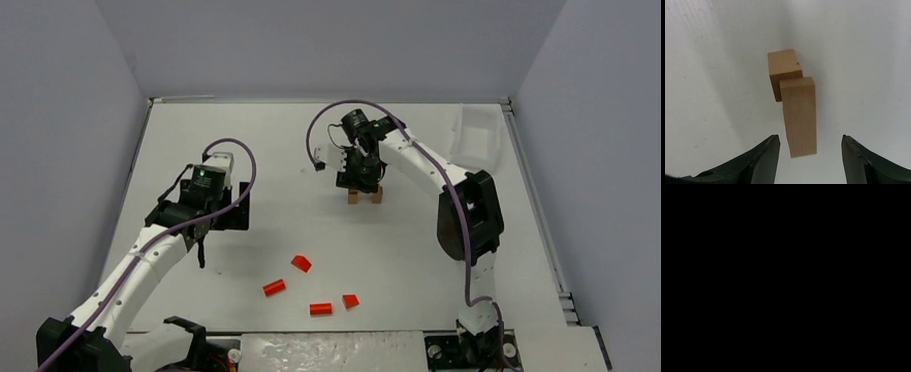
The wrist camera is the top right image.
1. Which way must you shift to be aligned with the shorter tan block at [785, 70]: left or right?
left
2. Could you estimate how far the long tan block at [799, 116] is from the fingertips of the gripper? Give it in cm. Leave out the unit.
2.0
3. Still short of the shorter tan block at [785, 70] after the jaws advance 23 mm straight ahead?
Yes
